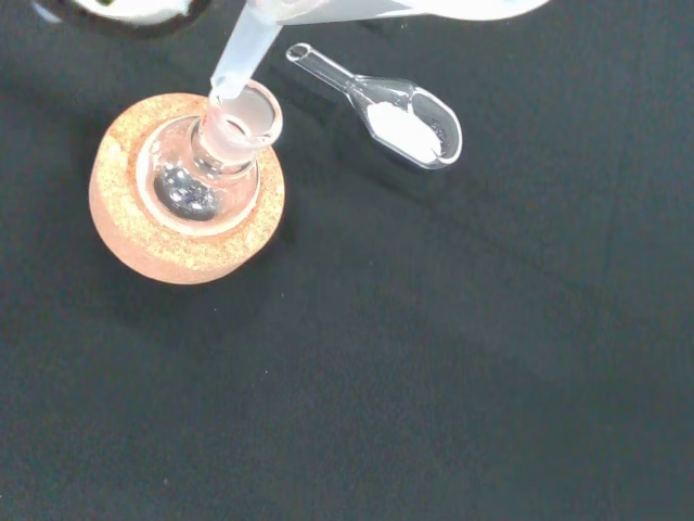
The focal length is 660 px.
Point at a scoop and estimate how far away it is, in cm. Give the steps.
Position in the image: (406, 118)
Edges: (293, 45), (460, 153)
Size in the image = sqrt((460 - 293)**2 + (153 - 45)**2) = 199 px
True size ~ 10.7 cm
Distance = focal length * true size / size in the image = 660 * 10.7 / 199 = 35.5 cm
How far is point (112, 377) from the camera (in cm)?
27.4
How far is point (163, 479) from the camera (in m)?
0.27
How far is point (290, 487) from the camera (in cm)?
29.6
